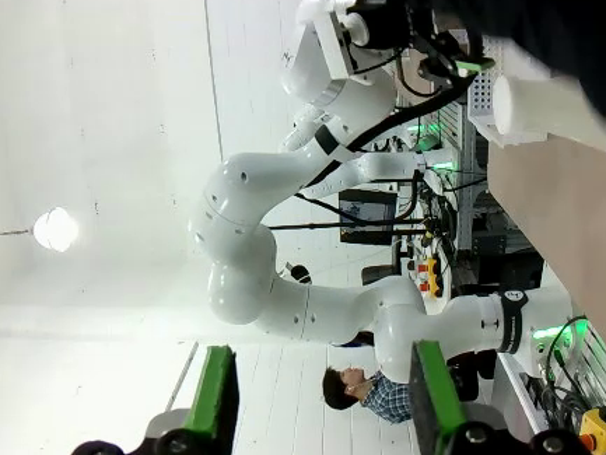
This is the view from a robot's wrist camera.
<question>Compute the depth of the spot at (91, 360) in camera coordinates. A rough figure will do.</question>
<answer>Around 3.24 m</answer>
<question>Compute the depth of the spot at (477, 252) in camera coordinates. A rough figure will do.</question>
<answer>Around 2.07 m</answer>
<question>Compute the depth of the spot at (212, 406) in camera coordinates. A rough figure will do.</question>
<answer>Around 0.11 m</answer>
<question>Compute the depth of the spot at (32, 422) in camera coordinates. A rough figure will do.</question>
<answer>Around 2.62 m</answer>
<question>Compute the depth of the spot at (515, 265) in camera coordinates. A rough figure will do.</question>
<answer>Around 2.30 m</answer>
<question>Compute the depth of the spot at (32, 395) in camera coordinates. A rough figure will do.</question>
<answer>Around 2.85 m</answer>
